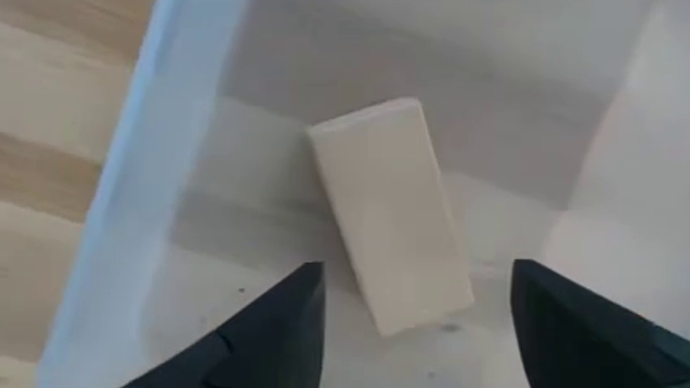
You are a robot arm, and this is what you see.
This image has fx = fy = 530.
the spot at pixel x=403, y=364 to the spot at pixel x=366, y=198 depth separation: 4 cm.
straight-line distance the spot at pixel x=403, y=364 to the spot at pixel x=537, y=5: 12 cm.
the spot at pixel x=504, y=124 z-depth: 16 cm.
viewer distance to the spot at pixel x=35, y=258: 15 cm.
the spot at pixel x=537, y=5 distance to camera: 15 cm.
